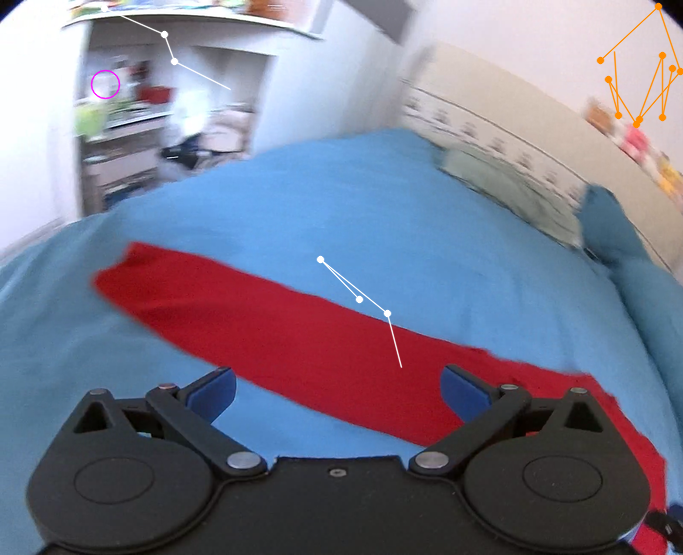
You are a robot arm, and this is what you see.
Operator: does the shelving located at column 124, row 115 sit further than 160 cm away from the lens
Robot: nope
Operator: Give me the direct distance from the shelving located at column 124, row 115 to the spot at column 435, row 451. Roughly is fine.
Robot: approximately 103 cm
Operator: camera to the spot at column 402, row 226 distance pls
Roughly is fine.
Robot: approximately 55 cm
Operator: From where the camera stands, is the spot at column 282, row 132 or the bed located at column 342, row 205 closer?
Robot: the bed located at column 342, row 205
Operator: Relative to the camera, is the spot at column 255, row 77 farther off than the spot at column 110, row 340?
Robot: yep
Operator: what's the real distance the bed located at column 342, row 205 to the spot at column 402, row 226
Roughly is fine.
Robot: approximately 11 cm
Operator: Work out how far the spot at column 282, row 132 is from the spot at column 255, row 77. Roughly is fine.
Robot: approximately 21 cm
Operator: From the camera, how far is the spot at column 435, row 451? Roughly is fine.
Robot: approximately 6 cm
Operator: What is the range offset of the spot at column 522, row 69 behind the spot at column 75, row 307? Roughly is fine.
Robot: approximately 86 cm
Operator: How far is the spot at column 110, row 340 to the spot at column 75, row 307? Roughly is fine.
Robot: approximately 6 cm
